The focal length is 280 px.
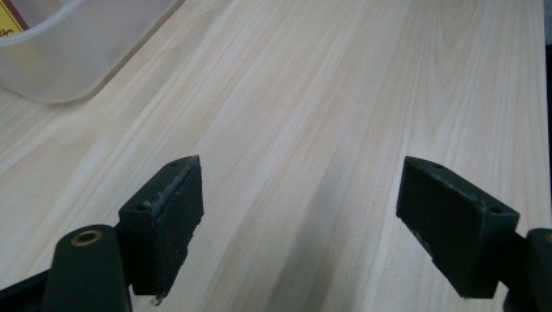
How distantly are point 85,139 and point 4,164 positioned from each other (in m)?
0.04

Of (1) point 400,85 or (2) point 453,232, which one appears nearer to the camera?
(2) point 453,232

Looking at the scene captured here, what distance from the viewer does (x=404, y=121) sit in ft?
0.56

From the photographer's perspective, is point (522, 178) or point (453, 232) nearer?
point (453, 232)

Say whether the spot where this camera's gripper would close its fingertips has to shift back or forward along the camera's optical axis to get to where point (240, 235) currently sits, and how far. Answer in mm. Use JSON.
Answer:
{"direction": "forward", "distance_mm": 18}

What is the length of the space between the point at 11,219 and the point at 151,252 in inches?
4.37

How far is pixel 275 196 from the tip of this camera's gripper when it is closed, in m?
0.03

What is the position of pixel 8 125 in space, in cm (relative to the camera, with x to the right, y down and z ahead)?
(-14.1, -1.6, 14.8)

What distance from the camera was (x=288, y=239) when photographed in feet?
0.44

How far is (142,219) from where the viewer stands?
0.06 metres

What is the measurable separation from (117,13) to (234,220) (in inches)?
4.89

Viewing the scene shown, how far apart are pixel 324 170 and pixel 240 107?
2.41 inches

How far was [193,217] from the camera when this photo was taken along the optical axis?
85 mm

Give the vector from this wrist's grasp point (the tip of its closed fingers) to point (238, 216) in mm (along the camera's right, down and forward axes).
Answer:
(-27, 22, 23)

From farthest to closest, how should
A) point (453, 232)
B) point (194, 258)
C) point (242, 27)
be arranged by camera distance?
point (242, 27) → point (194, 258) → point (453, 232)

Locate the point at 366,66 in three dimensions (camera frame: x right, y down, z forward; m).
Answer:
(0.060, -0.060, 0.188)

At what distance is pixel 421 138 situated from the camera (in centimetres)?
16.6

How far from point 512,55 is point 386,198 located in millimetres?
163

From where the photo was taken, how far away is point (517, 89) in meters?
0.19

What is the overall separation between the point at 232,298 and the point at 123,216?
76mm

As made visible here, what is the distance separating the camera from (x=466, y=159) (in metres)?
0.16

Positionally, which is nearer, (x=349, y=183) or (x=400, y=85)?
(x=349, y=183)

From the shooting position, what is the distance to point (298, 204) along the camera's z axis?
5.56 inches

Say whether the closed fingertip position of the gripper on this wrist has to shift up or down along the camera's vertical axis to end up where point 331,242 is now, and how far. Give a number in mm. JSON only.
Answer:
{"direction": "down", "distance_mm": 33}

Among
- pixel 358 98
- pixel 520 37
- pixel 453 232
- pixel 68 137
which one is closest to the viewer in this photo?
pixel 453 232

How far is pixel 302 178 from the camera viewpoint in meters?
0.15

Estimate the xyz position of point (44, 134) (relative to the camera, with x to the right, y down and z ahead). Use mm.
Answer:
(-122, -11, 147)
